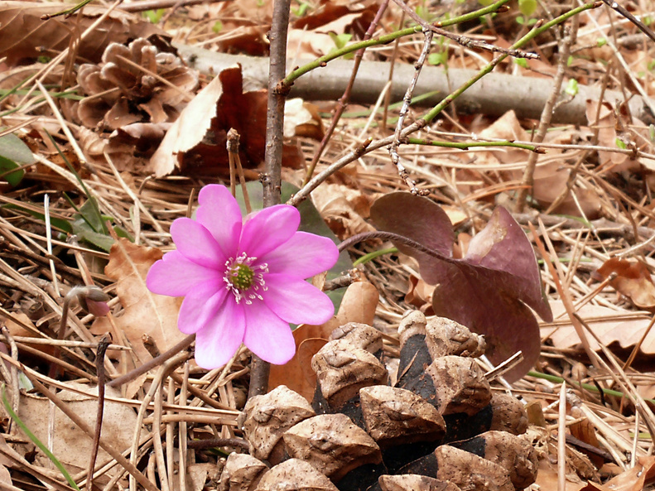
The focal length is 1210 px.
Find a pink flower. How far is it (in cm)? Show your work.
Location: (243, 278)
Edge pixels: (171, 237), (327, 319)
Apparent size = √((327 - 171)² + (319 - 237)²) = 176 px
Physical size ≈ 2.7 cm
Distance = focal length · physical size / apparent size = 1210 · 2.7 / 176 = 18.6 cm
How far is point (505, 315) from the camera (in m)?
0.226
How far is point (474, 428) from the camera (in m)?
0.184
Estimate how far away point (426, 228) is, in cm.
22.9
